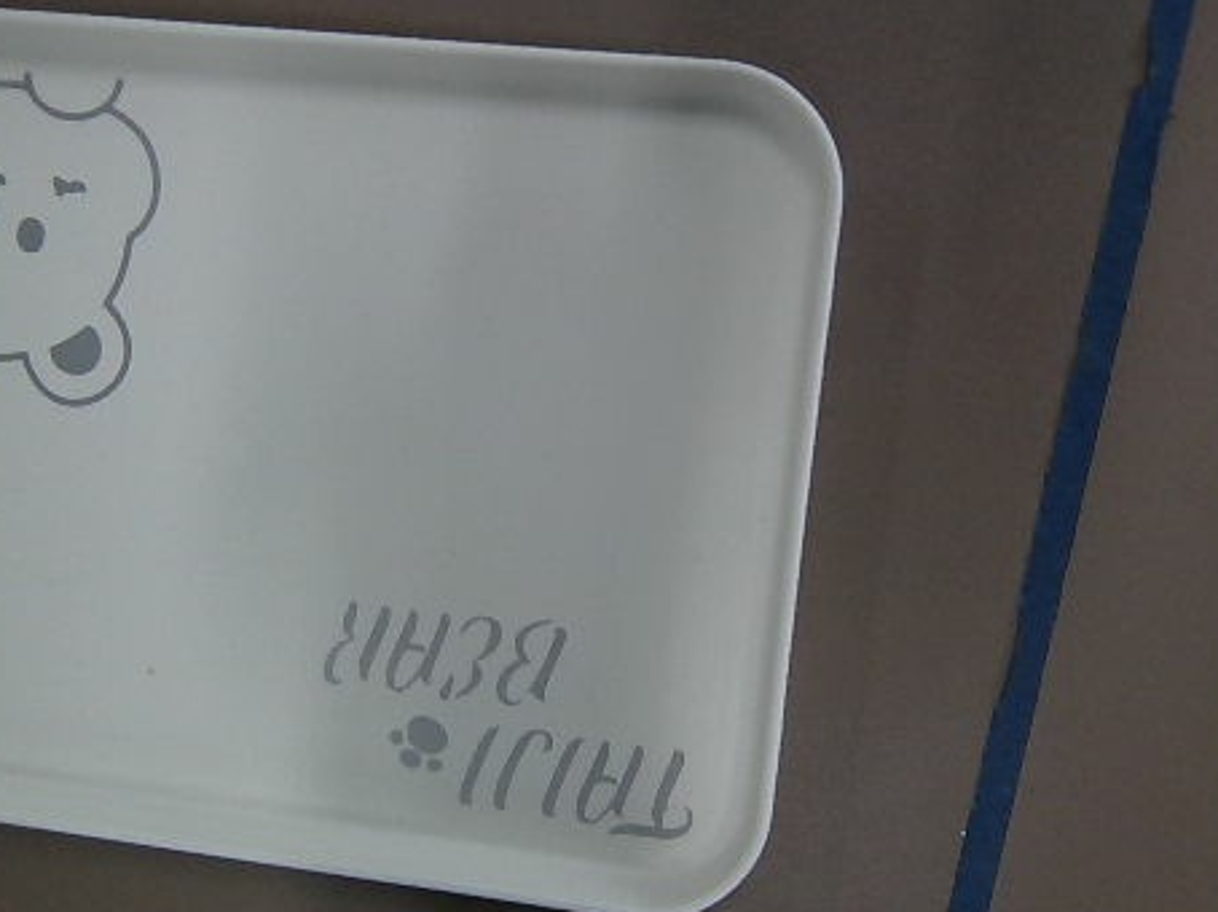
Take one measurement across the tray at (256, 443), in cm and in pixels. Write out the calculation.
Actual span ≈ 22.4 cm
Edges: (218, 854), (287, 33)
Span in the image = √((287 − 218)² + (854 − 33)²) = 824 px
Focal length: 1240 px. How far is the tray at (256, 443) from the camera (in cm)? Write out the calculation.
Distance from the camera = focal length × actual span / span in the image = 1240 × 22.4 / 824 = 33.7 cm
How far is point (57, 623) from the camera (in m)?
0.350
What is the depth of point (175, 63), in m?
0.335
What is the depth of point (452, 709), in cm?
33.9
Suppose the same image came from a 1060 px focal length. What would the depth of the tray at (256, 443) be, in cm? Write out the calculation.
Distance from the camera = focal length × actual span / span in the image = 1060 × 22.4 / 824 = 28.8 cm
